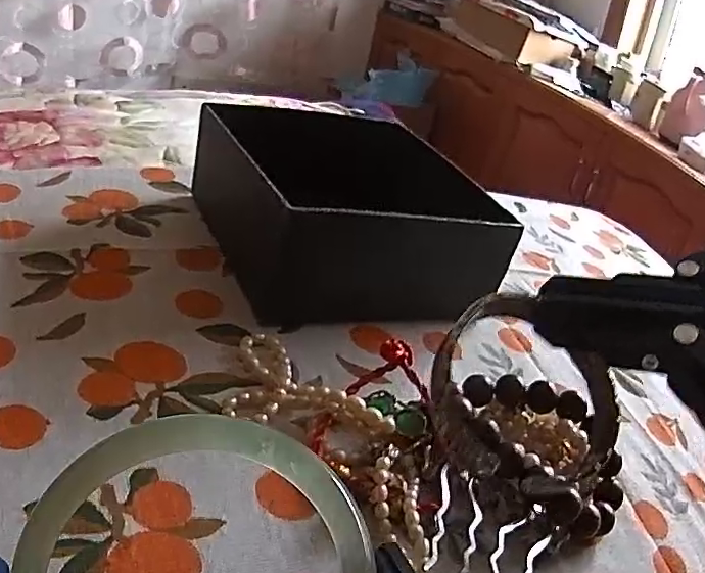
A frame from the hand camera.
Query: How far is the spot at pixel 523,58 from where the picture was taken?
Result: Approx. 1.80 m
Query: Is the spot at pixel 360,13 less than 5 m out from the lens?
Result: Yes
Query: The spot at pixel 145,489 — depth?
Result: Approx. 0.18 m
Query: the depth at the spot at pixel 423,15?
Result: Approx. 2.20 m
